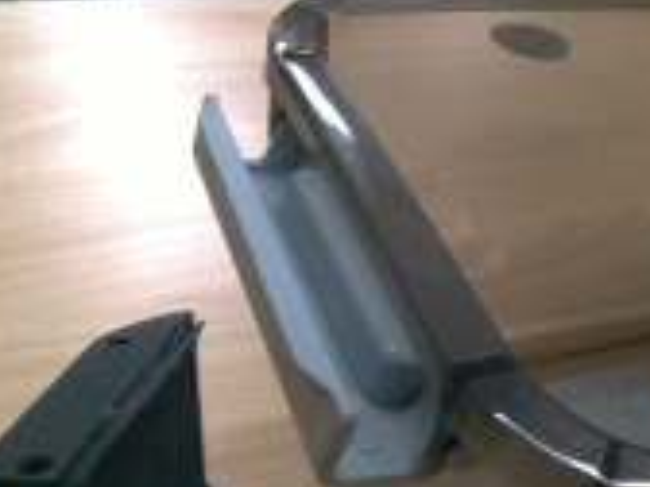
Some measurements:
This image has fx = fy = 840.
Operator: The surface at (497, 171) from the surface at (381, 326), distance, in inches?
Robot: 5.2 inches
Operator: At what distance from the camera does the surface at (179, 380) appear, in inches?
Robot: 3.5 inches
Operator: From the surface at (497, 59), how far is the surface at (179, 380), in inches?
Robot: 6.9 inches
